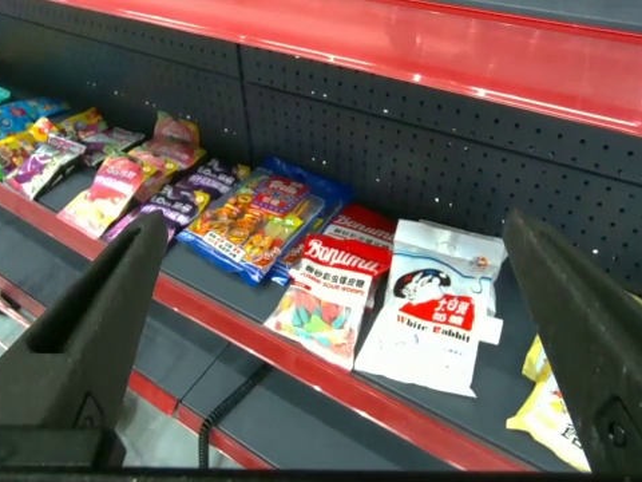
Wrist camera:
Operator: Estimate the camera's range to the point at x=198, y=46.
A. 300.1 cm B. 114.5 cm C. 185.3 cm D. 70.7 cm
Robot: D
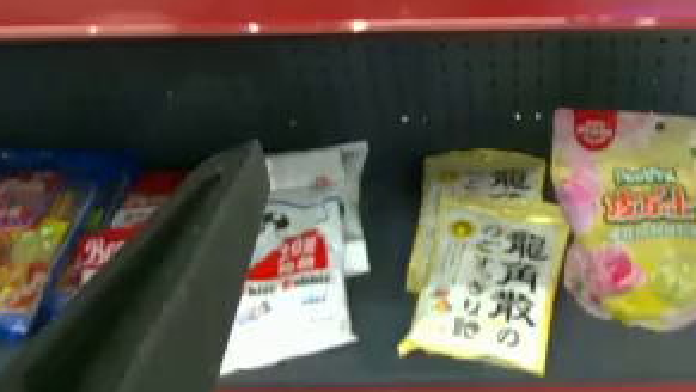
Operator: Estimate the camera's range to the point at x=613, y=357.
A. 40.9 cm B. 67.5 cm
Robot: B
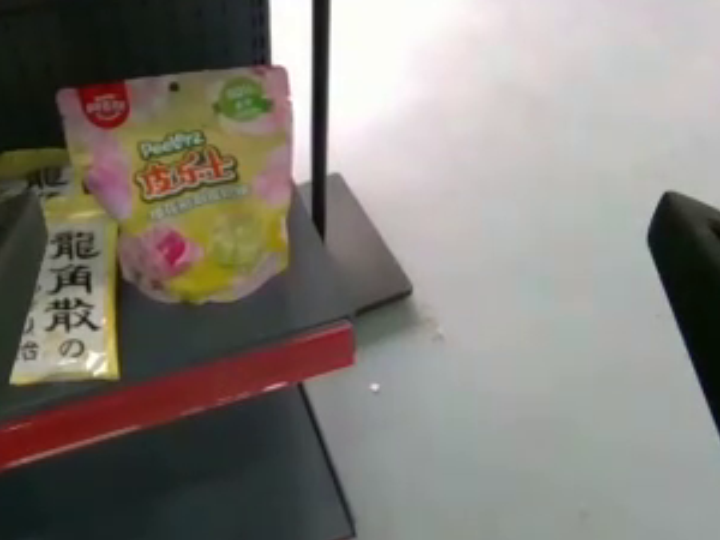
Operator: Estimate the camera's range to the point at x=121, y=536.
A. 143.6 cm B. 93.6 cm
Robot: B
